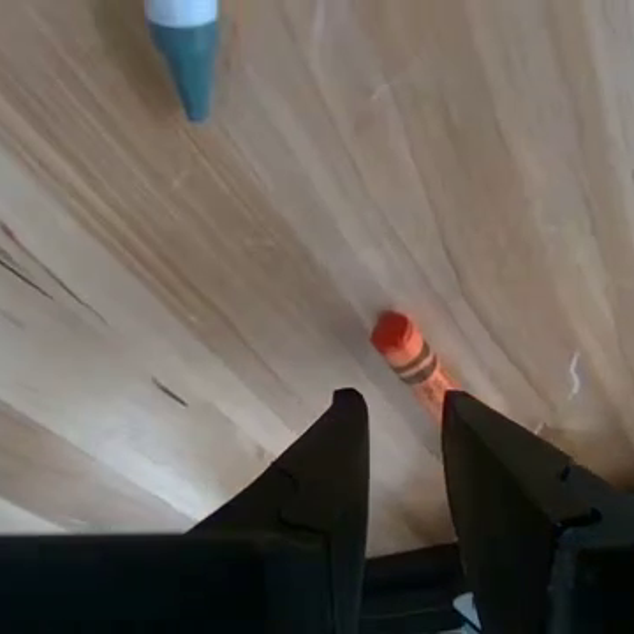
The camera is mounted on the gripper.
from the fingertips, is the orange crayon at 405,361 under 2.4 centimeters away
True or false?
True.
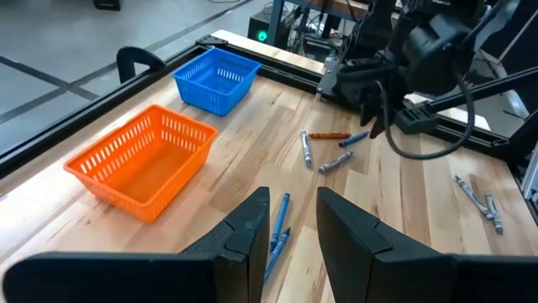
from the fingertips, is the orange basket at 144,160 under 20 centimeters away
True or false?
False.
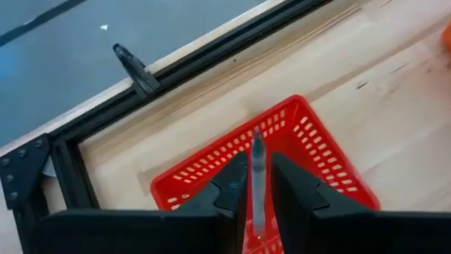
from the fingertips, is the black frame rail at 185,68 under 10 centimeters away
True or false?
False.
